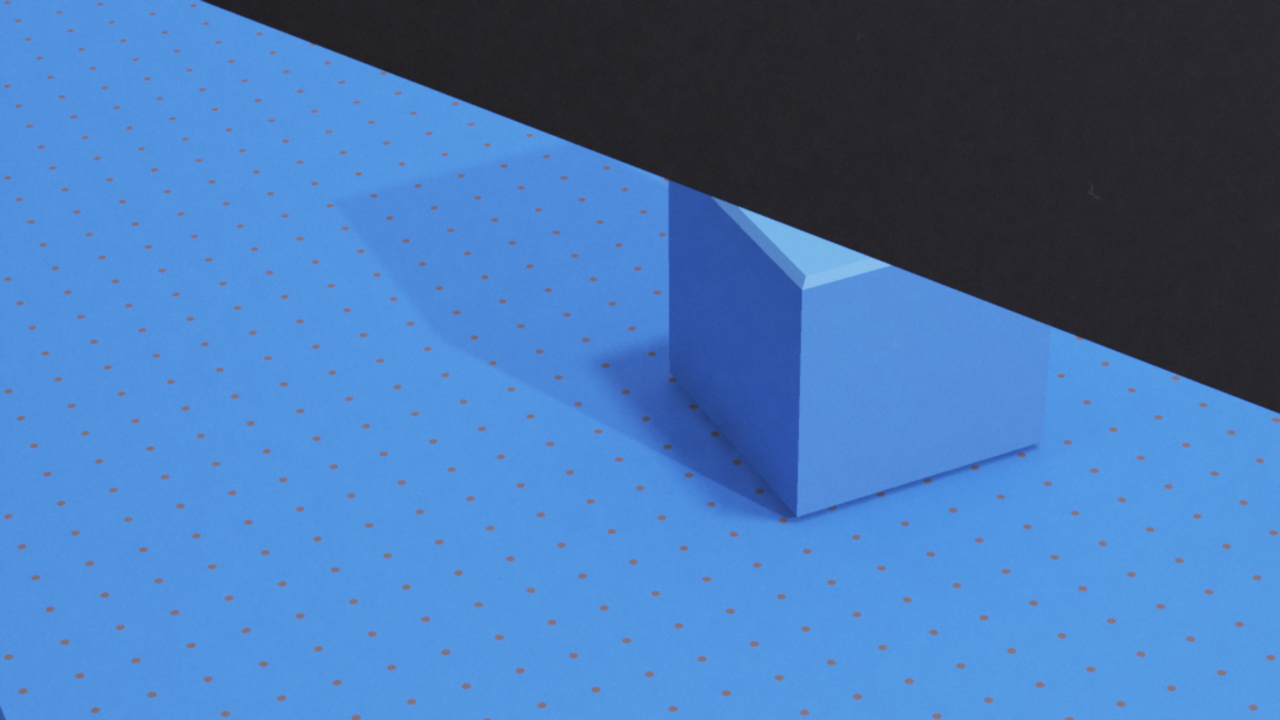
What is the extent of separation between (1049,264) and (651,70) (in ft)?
0.16

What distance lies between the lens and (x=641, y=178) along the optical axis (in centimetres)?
62.1

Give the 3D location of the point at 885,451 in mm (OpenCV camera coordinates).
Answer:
(41, 15, 528)

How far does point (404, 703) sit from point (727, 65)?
19.3 centimetres

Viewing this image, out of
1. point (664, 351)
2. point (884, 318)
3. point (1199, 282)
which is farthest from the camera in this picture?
point (664, 351)

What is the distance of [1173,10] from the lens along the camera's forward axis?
0.28m

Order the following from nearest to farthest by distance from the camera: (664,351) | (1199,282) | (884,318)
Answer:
(1199,282) < (884,318) < (664,351)

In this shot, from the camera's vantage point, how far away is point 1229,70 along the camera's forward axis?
0.28 meters

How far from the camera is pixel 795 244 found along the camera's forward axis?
0.51 meters

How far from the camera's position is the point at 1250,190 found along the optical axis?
0.946ft

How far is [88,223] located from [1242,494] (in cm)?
22.7

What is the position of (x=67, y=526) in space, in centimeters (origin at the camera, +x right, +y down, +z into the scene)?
(-9.6, 2.8, 52.9)

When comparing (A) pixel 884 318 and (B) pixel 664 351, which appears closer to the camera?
(A) pixel 884 318

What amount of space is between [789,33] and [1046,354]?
0.23 m

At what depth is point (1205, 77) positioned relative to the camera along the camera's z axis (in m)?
0.29

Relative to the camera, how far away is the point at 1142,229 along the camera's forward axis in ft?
0.98

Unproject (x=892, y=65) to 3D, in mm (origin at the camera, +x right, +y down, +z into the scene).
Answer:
(25, -29, 308)

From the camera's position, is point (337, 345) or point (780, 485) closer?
point (780, 485)

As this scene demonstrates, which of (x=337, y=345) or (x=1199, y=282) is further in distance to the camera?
(x=337, y=345)

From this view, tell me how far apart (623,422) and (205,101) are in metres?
0.14

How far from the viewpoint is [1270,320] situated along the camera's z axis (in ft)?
0.96

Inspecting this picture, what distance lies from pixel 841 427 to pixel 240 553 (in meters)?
0.10

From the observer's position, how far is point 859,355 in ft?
1.69
